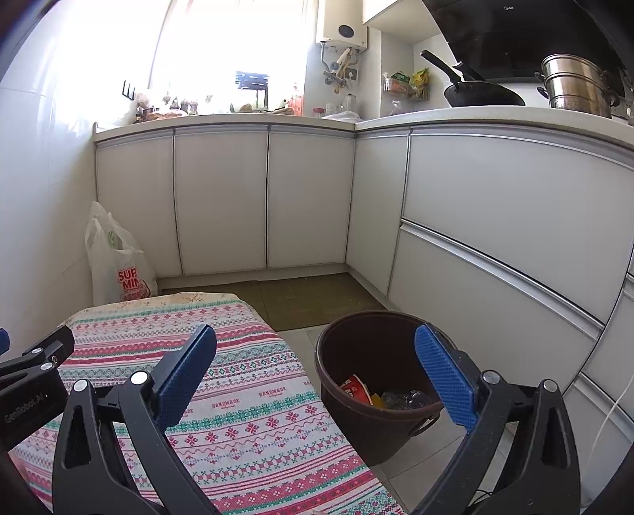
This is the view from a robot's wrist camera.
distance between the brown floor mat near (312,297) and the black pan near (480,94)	105.0 cm
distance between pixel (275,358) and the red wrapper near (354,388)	19.8 cm
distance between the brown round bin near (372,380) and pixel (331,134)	96.4 cm
